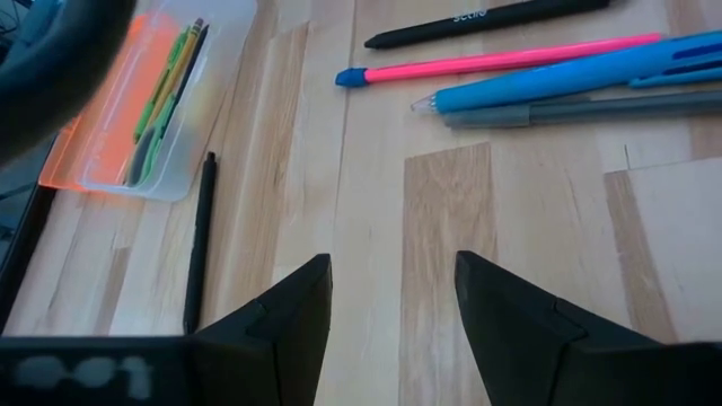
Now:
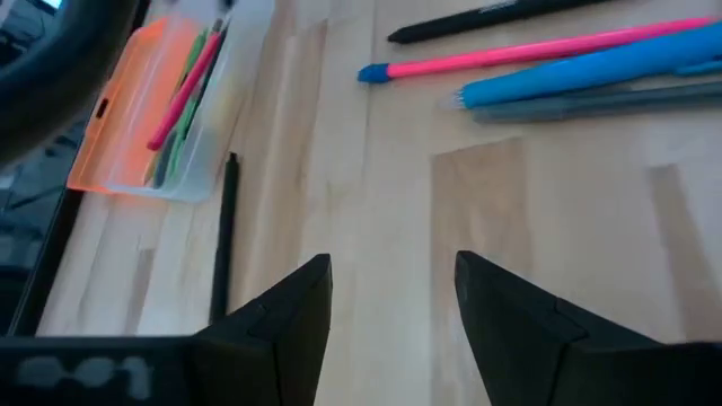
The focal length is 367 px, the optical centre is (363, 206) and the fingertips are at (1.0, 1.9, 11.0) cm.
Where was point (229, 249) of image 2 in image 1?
[205, 249]
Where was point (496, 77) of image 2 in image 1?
[467, 84]
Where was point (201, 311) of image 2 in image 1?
[176, 311]
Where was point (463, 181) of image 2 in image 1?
[434, 183]
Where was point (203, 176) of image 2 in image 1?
[181, 174]
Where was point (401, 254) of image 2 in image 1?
[374, 253]
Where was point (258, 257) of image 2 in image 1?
[234, 257]
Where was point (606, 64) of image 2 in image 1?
[568, 75]
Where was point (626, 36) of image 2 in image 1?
[587, 50]
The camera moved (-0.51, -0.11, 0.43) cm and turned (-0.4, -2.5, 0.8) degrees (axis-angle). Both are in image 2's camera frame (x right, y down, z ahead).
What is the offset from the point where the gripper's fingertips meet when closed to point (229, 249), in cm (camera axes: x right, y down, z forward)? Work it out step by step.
In image 1: (205, 249)
Lens distortion: small
With the camera's turn undone = (205, 249) rotated by (0.4, 2.5, -0.8) degrees = (224, 248)
Shift in x = 224 − 229 = -5 px, too small to triangulate
Estimated depth ≈ 26.7 cm
Right of the camera = (x − centre x) × depth / focal length = (229 − 363) × 26.7 / 367 = -9.7 cm
Down from the camera = (y − centre y) × depth / focal length = (249 − 206) × 26.7 / 367 = 3.1 cm
From the fingertips = (right, down, depth) − fingertips = (-9.7, 3.1, 26.7) − (1.0, 1.9, 11.0) = (-10.7, 1.2, 15.7) cm
Would closing now pinch that exact spot? no
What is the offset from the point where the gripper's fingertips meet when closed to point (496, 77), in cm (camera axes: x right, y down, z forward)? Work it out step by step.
In image 1: (467, 84)
Lens distortion: small
With the camera's turn undone = (467, 84) rotated by (0.4, 2.5, -0.8) degrees = (483, 78)
Shift in x = 483 − 496 = -13 px
Pixels from centre = 483 − 363 = 120 px
Depth = (focal length × move right − pixels from centre × move ahead) / shift = (367 × (-0.51) − 120 × 0.43) / (-13) = (-187.17 − 51.6) / (-13) = -238.77 / (-13) = 18.4 cm
Right of the camera ≈ 6.8 cm
Down from the camera ≈ -6.6 cm
From the fingertips = (right, down, depth) − fingertips = (6.8, -6.6, 18.4) − (1.0, 1.9, 11.0) = (5.8, -8.5, 7.4) cm
Would closing now pinch that exact spot? no
